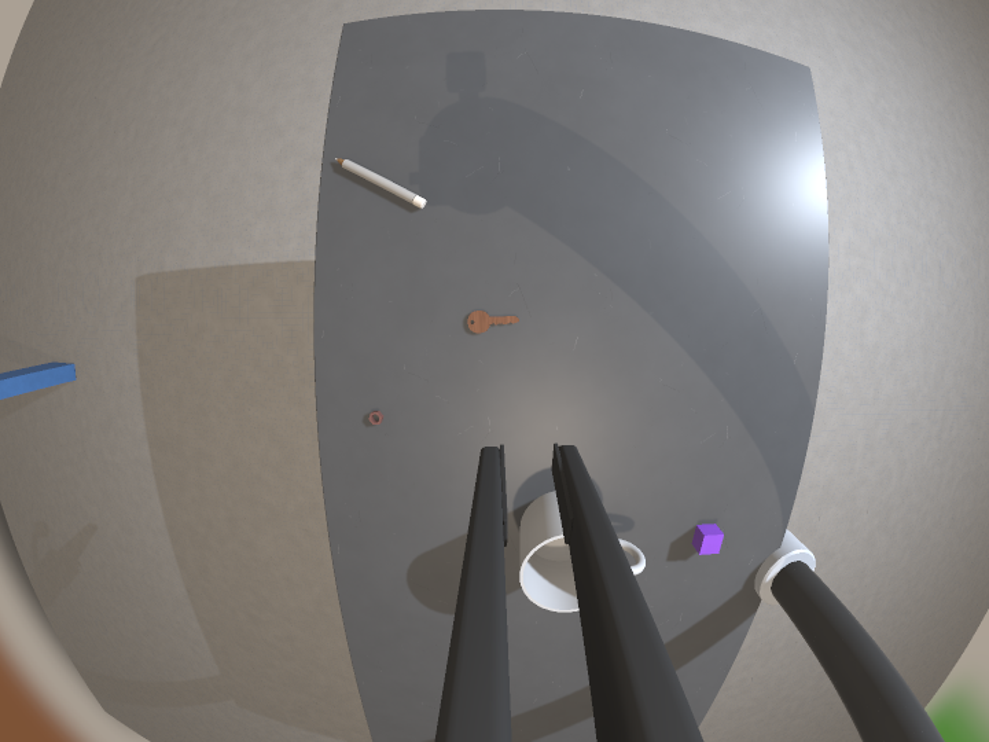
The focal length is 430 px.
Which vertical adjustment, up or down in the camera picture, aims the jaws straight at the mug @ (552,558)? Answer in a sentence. In the wrist camera image, pointing straight at the mug @ (552,558) requires the gripper to move down.
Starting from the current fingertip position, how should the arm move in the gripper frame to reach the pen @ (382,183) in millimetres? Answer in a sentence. Your fingertips get to the pen @ (382,183) if you move the hand 114 mm to the left, 65 mm up and 331 mm forward.
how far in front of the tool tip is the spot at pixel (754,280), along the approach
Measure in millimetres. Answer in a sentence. Projected onto the approach axis, the distance from the fingertips to the spot at pixel (754,280) comes to 289 mm.
